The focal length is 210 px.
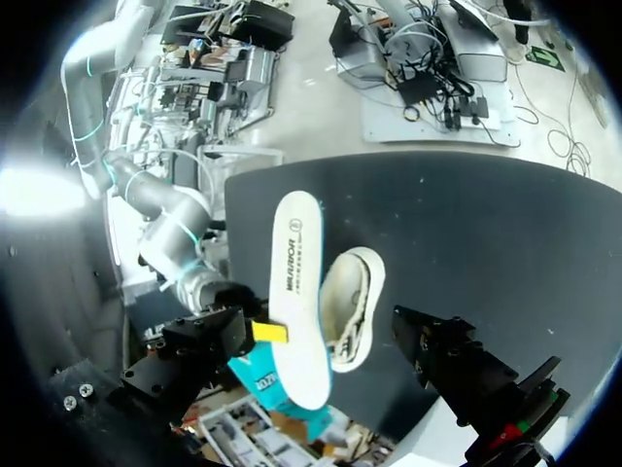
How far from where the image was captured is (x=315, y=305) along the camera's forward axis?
0.178 metres

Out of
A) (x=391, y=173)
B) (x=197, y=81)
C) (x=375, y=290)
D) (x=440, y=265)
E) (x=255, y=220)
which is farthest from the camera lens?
(x=197, y=81)

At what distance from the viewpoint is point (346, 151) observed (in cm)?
112.3

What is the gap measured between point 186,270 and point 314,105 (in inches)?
52.71

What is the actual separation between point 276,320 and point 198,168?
1.230 metres

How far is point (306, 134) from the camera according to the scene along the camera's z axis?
131.7cm

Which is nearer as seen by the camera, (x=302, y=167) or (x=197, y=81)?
(x=302, y=167)

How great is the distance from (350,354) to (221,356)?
0.326 meters

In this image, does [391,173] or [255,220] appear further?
[255,220]

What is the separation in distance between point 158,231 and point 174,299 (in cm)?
165.2

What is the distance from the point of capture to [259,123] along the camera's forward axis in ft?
5.529

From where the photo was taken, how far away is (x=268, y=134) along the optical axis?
1.612 m

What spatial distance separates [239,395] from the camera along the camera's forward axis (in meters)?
2.103

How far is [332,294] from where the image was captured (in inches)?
12.61

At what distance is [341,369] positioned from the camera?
0.351 meters

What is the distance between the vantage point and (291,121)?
4.571ft

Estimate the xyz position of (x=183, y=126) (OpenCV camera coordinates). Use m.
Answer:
(-2.524, -2.115, 2.831)

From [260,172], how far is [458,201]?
1.512 feet

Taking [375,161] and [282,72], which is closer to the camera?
[375,161]

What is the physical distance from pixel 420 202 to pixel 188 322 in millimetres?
282

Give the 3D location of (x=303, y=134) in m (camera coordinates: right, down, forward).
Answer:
(-0.096, -0.745, 1.333)

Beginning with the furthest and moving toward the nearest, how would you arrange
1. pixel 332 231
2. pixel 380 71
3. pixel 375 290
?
pixel 380 71 > pixel 332 231 > pixel 375 290

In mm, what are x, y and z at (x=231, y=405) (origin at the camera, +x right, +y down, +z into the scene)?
(-1037, 2016, 1724)
